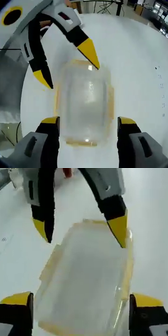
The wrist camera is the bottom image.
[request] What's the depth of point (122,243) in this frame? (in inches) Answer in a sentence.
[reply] The distance between the lens and point (122,243) is 6.2 in.
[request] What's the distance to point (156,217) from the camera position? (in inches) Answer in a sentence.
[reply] The distance between the lens and point (156,217) is 11.2 in.
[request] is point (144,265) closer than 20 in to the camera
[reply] Yes
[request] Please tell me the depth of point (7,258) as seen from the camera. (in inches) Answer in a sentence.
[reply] Measured from the camera, point (7,258) is 12.9 in away.
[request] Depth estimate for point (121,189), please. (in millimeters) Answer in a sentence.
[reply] Relative to the camera, point (121,189) sits at a depth of 113 mm.
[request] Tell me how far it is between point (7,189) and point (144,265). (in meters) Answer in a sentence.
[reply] As the crow flies, point (7,189) to point (144,265) is 0.983 m.
